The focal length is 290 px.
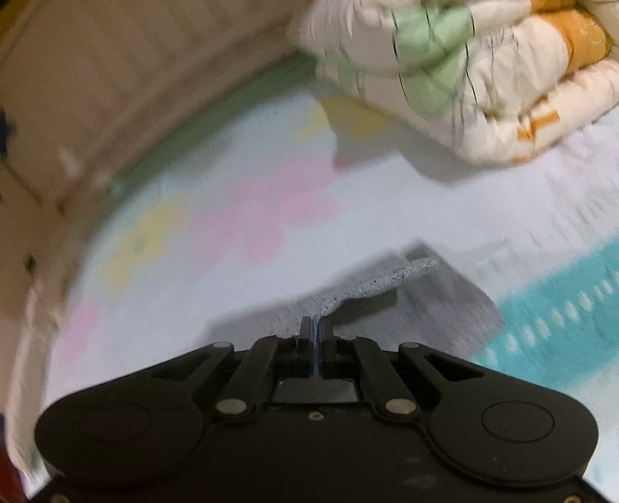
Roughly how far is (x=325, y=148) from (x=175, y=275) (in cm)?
34.0

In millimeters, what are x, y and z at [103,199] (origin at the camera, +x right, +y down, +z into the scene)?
(-975, -252, 1021)

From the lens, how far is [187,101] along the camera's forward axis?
35.85 inches

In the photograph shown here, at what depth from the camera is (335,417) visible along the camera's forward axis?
2.13 inches

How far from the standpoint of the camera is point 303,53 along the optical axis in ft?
2.870

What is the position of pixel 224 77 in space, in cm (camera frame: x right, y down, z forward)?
(-35.0, -65.8, 88.4)

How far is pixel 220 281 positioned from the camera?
396 millimetres

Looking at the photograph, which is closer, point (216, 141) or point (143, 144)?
point (216, 141)

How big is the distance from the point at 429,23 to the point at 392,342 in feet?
1.051

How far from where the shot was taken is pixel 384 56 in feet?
0.880

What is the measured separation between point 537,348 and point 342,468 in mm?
238

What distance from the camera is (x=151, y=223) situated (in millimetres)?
623

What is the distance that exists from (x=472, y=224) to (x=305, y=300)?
204 mm

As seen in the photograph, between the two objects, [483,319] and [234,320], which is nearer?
[483,319]

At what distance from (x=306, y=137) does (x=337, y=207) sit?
21.8 cm

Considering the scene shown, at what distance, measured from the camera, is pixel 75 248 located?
858 millimetres

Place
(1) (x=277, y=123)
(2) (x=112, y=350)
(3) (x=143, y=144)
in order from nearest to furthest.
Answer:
(2) (x=112, y=350), (1) (x=277, y=123), (3) (x=143, y=144)

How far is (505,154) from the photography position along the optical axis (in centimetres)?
27.7

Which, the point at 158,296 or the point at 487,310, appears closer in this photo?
the point at 487,310

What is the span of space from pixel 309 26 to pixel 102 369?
80.6 centimetres

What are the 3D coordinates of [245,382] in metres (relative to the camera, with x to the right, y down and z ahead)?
(-0.018, 0.032, 0.066)

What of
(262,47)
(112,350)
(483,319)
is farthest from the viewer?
(262,47)

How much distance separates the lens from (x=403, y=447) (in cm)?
4.4
